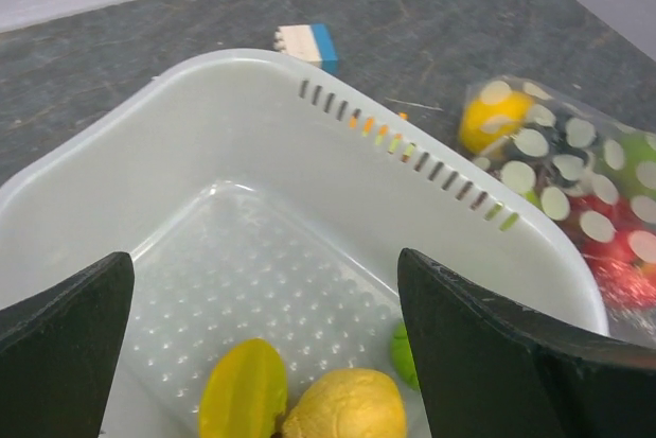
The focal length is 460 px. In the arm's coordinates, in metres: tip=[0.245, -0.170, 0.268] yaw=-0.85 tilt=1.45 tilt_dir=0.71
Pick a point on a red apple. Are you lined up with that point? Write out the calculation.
Red apple: pixel (632, 262)
Where the gripper would land if lowered straight down: (245, 389)
Gap right in the picture ≈ 0.322 m
Gap up in the picture ≈ 0.097 m
Picture right, in the arm's axes = (cos(yaw), sin(yaw)) = (cos(-0.85), sin(-0.85)) = (0.660, -0.751)
Picture up, in the arm's axes = (-sin(yaw), cos(yaw)) = (0.751, 0.660)
Move = gap right × picture right + gap up × picture up = 0.322 × (0.660, -0.751) + 0.097 × (0.751, 0.660) = (0.285, -0.178) m
New position = tip + move = (0.245, -0.170) + (0.285, -0.178) = (0.530, -0.348) m
Distance to move = √(0.285² + (-0.178)²) = 0.336 m
Lined up (within 0.02 m)? 0.336 ≥ 0.02, so no
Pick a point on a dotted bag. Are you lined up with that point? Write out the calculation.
Dotted bag: pixel (598, 171)
Where the gripper would land if lowered straight down: (245, 389)
Gap right in the picture ≈ 0.316 m
Gap up in the picture ≈ 0.181 m
Picture right, in the arm's axes = (cos(yaw), sin(yaw)) = (cos(-0.85), sin(-0.85)) = (0.660, -0.751)
Picture up, in the arm's axes = (-sin(yaw), cos(yaw)) = (0.751, 0.660)
Move = gap right × picture right + gap up × picture up = 0.316 × (0.660, -0.751) + 0.181 × (0.751, 0.660) = (0.344, -0.118) m
New position = tip + move = (0.245, -0.170) + (0.344, -0.118) = (0.589, -0.288) m
Distance to move = √(0.344² + (-0.118)²) = 0.364 m
Lined up (within 0.02 m)? 0.364 ≥ 0.02, so no
